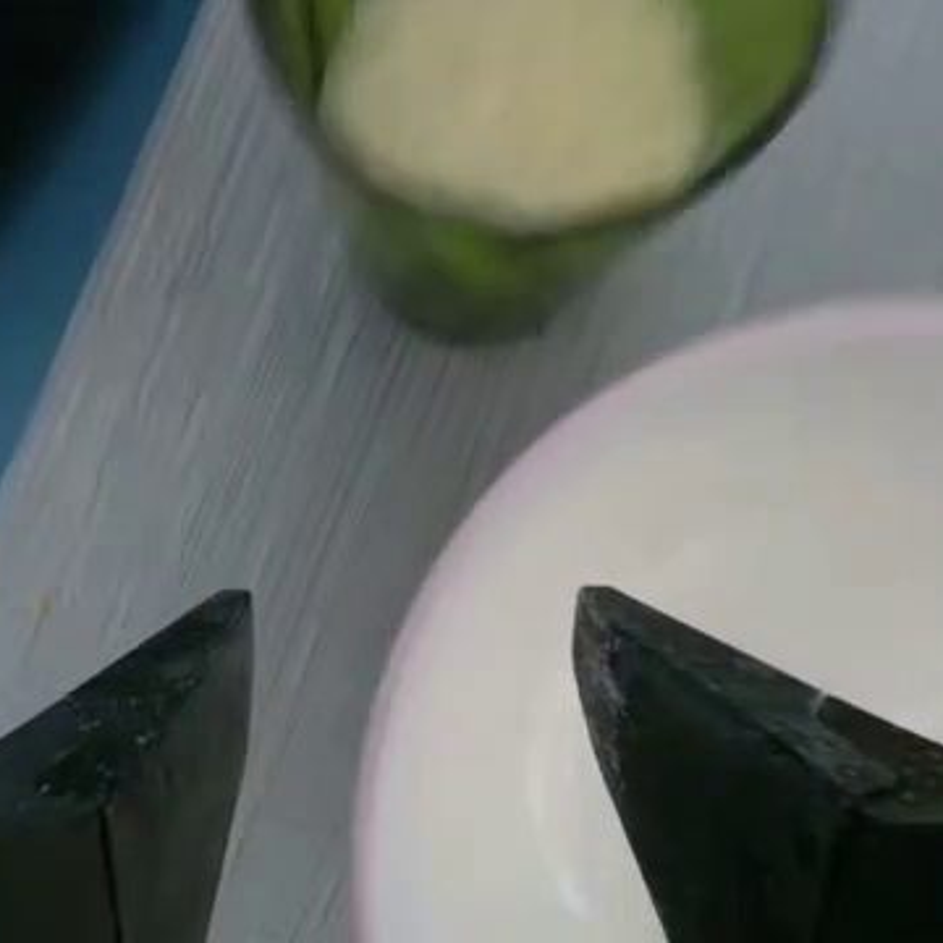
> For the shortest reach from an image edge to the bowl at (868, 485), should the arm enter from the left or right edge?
Right
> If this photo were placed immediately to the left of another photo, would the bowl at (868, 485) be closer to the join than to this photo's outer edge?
Yes
